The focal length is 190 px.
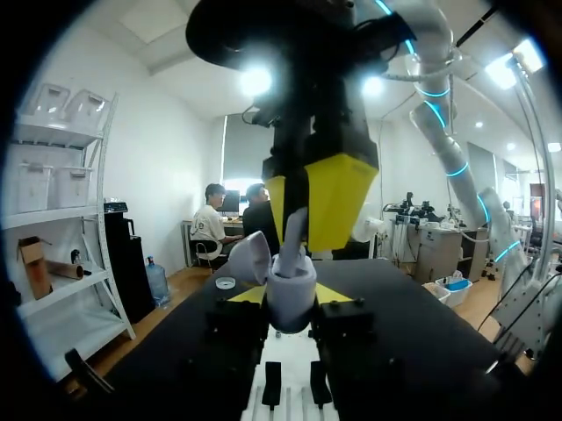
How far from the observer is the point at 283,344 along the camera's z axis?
266mm

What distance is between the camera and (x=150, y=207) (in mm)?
1712

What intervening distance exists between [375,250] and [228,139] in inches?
111.88

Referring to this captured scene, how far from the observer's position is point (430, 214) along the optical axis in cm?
173.9

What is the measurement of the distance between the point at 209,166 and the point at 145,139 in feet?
5.031

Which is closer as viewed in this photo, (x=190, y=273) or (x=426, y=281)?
(x=426, y=281)

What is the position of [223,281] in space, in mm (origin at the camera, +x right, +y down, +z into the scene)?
(-208, 210, 532)

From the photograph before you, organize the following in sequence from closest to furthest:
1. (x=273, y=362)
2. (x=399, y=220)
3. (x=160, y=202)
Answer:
1. (x=273, y=362)
2. (x=160, y=202)
3. (x=399, y=220)

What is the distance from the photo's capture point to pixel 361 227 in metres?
1.430

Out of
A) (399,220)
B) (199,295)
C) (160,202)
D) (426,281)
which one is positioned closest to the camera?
(199,295)

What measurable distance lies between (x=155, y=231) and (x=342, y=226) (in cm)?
238.7

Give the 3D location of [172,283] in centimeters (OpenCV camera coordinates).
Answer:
(-142.1, 84.2, 180.8)

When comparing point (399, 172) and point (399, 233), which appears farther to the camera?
point (399, 172)

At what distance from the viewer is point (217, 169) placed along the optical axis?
300.2 centimetres

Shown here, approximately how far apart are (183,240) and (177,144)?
137.9cm

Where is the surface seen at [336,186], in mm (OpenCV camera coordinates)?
(16, -10, 62)

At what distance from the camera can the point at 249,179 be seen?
9.646 feet

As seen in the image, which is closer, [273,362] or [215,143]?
[273,362]

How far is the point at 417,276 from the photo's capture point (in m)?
1.667

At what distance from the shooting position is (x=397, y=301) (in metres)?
0.383

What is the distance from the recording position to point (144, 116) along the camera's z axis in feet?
4.528

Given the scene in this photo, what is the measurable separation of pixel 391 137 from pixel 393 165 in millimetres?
508

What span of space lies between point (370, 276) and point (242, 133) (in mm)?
3027
